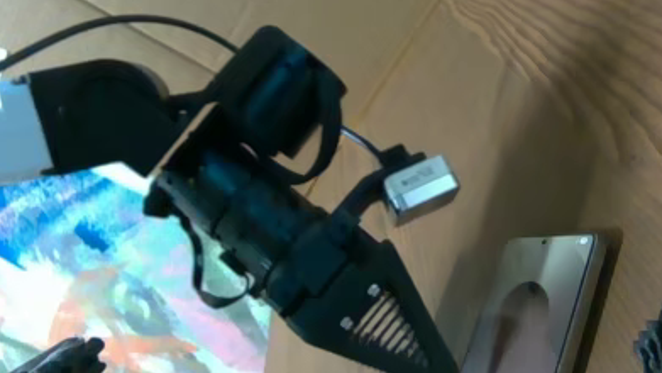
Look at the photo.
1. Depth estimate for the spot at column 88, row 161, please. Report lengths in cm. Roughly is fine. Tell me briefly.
Roughly 30 cm from the viewpoint.
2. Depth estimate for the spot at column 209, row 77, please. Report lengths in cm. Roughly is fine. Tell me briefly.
Roughly 81 cm from the viewpoint.
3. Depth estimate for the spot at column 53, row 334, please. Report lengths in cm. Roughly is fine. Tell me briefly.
Roughly 104 cm from the viewpoint.
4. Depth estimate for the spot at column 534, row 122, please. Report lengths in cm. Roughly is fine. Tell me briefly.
Roughly 38 cm from the viewpoint.
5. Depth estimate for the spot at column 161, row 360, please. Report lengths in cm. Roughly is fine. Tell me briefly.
Roughly 106 cm from the viewpoint.
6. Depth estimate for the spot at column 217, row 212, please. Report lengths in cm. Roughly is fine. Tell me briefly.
Roughly 32 cm from the viewpoint.
